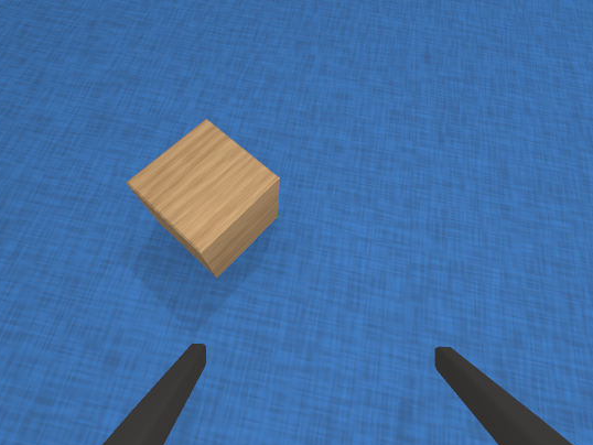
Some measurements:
Q: Not the pixel distance, the real one: how far is the block at 209,195 from the spot at 209,87? A rough figure will do.
A: 5 inches.
Q: In this picture, how far from the camera is the block at 209,195? A rough figure will do.
A: 6 inches.
Q: Report the depth value at the spot at 151,93. A rough figure will do.
A: 9 inches.
Q: what's the real distance the spot at 403,234 to the spot at 324,79
A rough figure will do.
A: 5 inches.
Q: Depth reading at the spot at 538,175? A rough figure will do.
A: 9 inches.
Q: In terms of distance from the camera, does the spot at 403,234 exceed the spot at 14,20? Yes or no?
A: No.
